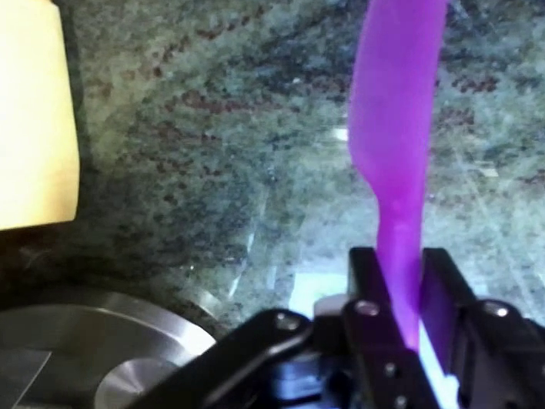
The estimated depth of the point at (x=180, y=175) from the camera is 27cm.
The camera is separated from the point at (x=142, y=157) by 27cm.
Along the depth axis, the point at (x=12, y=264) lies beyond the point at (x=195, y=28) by 6cm.
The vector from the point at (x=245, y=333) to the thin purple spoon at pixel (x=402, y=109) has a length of 8cm.
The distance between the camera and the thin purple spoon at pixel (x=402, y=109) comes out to 15cm.
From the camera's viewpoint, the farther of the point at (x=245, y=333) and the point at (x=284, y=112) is the point at (x=284, y=112).
